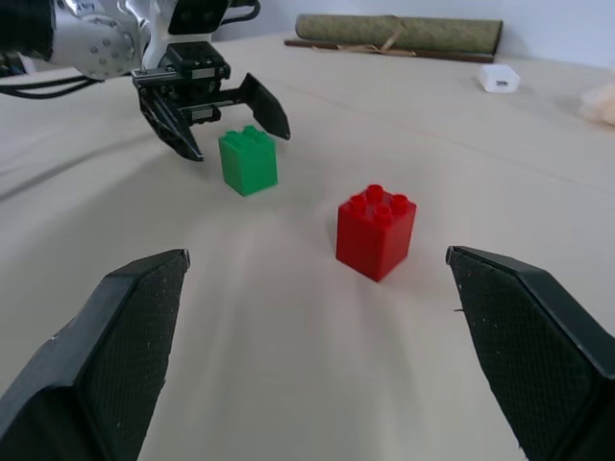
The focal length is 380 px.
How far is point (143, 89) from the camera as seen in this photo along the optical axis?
0.28m

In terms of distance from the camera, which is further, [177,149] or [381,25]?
[381,25]

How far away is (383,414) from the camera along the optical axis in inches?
5.83

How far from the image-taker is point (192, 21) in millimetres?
286

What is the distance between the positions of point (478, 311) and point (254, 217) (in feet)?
0.62

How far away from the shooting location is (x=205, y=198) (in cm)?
28.0

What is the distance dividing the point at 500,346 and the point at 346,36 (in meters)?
0.76

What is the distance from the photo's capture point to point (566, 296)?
0.07 metres

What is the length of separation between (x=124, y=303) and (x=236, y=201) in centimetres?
21.3

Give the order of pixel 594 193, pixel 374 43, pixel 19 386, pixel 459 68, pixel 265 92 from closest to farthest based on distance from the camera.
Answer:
pixel 19 386 < pixel 594 193 < pixel 265 92 < pixel 459 68 < pixel 374 43

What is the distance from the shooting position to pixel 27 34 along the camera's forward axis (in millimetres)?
276

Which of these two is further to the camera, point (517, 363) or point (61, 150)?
point (61, 150)

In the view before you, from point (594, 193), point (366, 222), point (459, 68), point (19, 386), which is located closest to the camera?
point (19, 386)

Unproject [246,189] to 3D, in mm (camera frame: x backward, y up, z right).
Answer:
(-277, 28, -41)

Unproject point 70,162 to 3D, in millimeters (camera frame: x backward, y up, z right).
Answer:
(-331, 58, -204)

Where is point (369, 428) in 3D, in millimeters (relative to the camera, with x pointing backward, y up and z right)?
(-144, -76, 25)

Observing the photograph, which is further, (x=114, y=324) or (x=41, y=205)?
(x=41, y=205)

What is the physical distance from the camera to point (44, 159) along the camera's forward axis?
0.34m

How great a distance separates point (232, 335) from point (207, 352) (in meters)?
0.01

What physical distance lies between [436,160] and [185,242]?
212 millimetres

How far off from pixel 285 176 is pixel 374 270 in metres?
0.13

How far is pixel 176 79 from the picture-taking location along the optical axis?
284 millimetres

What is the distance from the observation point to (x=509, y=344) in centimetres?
7.4
